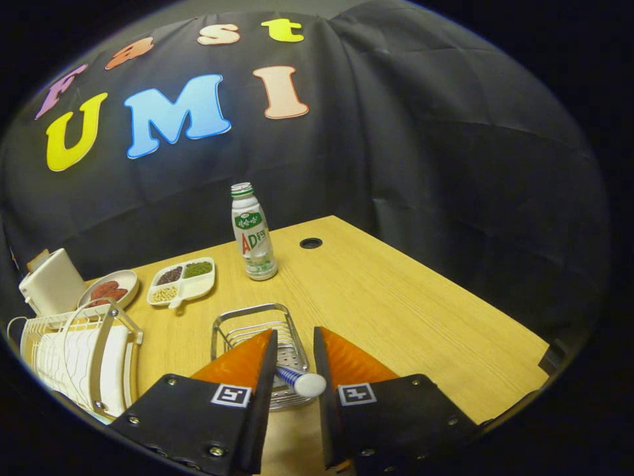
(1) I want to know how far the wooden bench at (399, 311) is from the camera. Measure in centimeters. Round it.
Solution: 26 centimeters.
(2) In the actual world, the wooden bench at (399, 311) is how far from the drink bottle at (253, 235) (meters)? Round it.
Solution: 0.26 meters.
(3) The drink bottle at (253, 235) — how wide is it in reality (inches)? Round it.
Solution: 2 inches.
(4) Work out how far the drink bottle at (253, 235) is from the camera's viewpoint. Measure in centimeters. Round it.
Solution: 35 centimeters.
